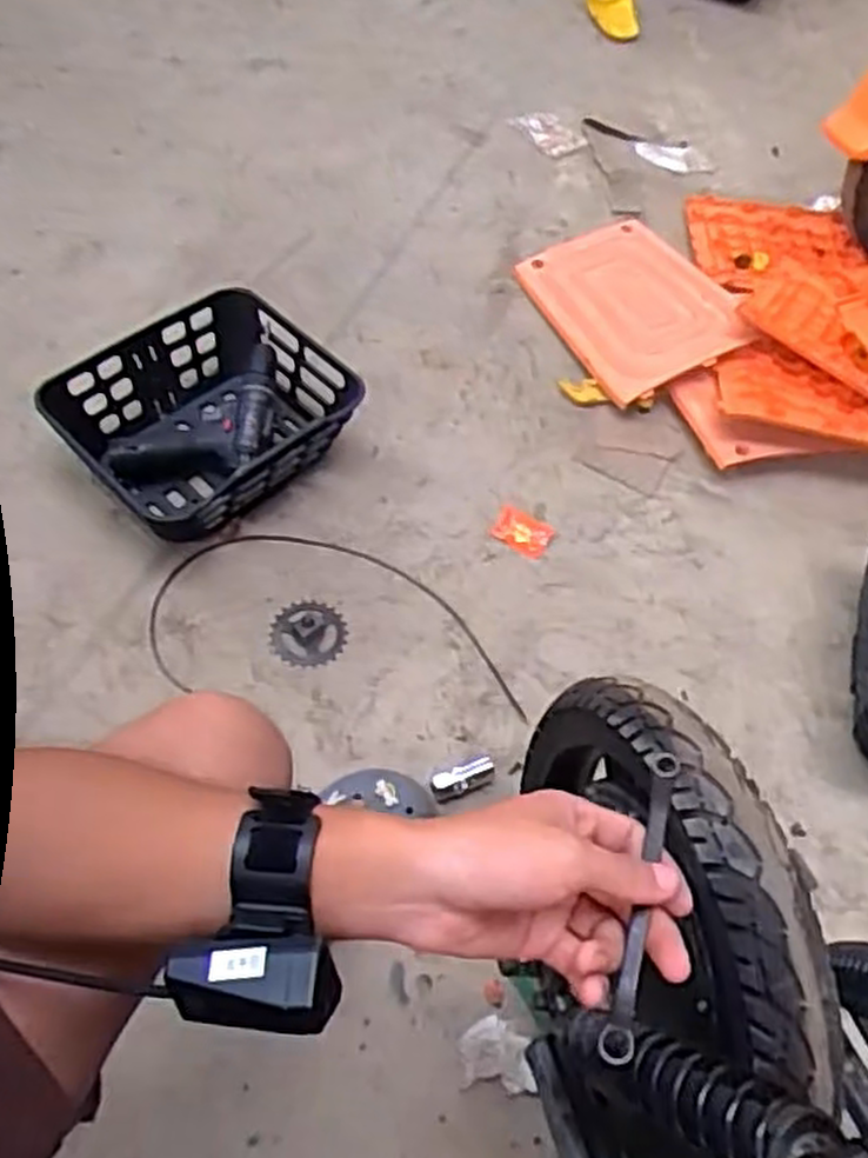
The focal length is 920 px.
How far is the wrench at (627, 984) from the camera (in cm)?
43.4
